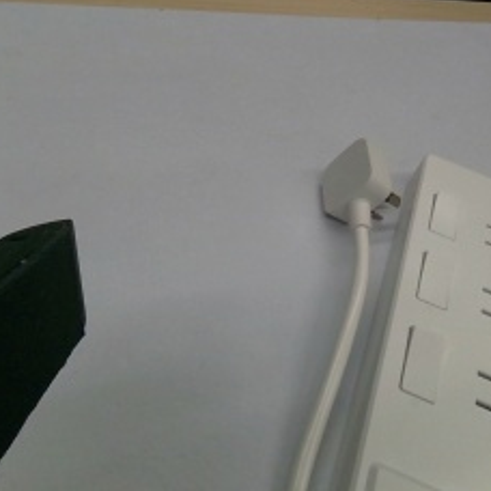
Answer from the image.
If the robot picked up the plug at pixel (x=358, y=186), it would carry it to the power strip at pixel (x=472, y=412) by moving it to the right in the frame.
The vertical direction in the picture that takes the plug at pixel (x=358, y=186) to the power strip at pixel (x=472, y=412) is down.
